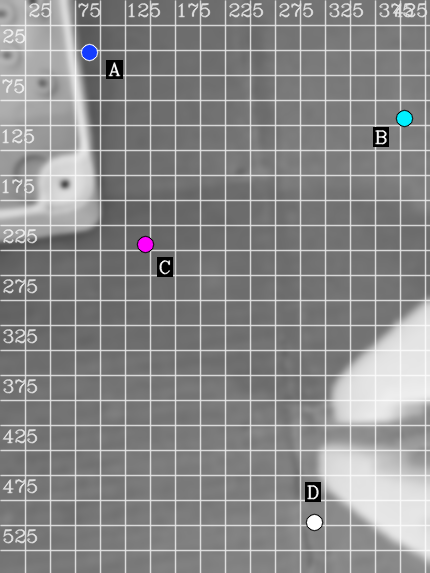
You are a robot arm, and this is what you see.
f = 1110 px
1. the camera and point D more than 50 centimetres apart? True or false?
false
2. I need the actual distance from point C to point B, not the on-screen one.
6.5 centimetres
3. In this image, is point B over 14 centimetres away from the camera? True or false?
true
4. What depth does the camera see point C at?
24.7 centimetres
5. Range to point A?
25.0 centimetres
